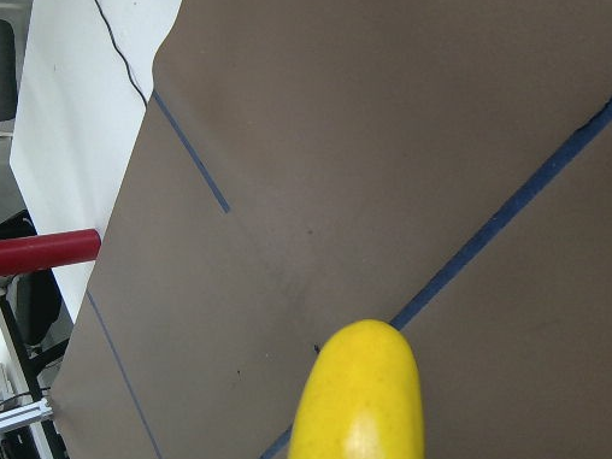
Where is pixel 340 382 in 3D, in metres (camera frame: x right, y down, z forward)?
(0.009, 0.042, 0.154)

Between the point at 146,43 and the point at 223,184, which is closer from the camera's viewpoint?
the point at 223,184

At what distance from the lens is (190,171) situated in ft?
2.016

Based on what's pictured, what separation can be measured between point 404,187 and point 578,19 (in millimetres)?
152

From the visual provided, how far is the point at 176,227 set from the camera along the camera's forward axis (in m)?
0.655

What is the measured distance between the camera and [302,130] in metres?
0.470

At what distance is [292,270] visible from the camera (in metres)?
0.508

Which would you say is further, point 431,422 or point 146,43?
point 146,43

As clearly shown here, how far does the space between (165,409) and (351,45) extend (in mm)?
546

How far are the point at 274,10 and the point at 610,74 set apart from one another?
284mm

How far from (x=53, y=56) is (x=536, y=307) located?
3.726 feet

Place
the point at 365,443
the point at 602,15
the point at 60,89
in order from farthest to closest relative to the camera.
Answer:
the point at 60,89
the point at 602,15
the point at 365,443

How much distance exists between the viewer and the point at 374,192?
0.422 metres

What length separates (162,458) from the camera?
0.775 metres

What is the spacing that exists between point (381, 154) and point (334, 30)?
0.345 ft

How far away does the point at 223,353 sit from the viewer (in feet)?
2.020

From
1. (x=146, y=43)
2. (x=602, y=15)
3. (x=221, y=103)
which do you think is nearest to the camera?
(x=602, y=15)

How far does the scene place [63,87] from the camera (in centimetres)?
114.3

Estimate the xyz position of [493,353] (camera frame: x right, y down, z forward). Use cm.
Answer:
(12.2, 8.1, 36.4)

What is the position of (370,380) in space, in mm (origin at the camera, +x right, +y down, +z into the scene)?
(18, 41, 153)

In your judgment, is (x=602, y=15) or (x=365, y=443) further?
(x=602, y=15)

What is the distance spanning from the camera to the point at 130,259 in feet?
2.500

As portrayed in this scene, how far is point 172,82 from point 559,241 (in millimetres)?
449
